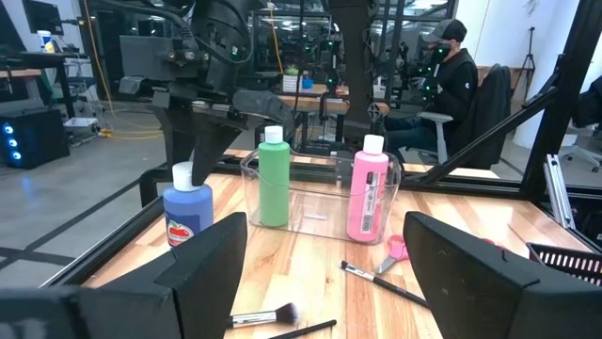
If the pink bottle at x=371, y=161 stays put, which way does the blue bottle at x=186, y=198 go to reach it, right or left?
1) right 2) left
1) right
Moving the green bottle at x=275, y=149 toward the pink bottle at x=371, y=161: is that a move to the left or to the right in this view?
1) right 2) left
1) right
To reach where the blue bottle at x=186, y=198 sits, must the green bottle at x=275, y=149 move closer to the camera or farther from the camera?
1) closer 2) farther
1) closer
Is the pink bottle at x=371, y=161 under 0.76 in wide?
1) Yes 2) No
2) No
